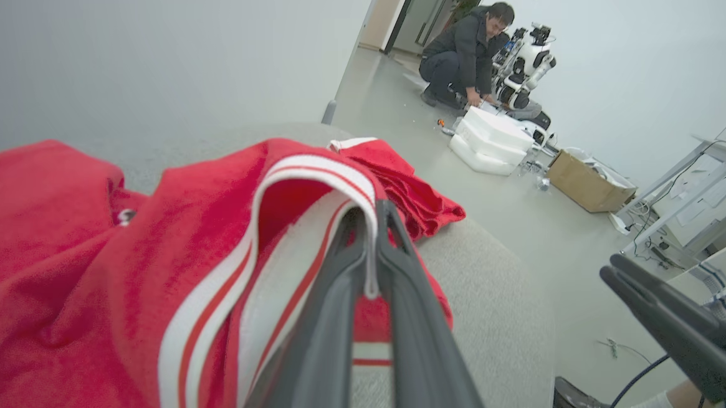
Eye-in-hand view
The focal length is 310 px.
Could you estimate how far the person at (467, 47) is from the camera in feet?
It's about 7.9 feet away.
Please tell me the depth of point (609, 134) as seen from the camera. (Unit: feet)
That's 9.9 feet.
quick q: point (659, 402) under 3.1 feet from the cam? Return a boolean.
true
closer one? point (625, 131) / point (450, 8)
Point (625, 131) is closer.
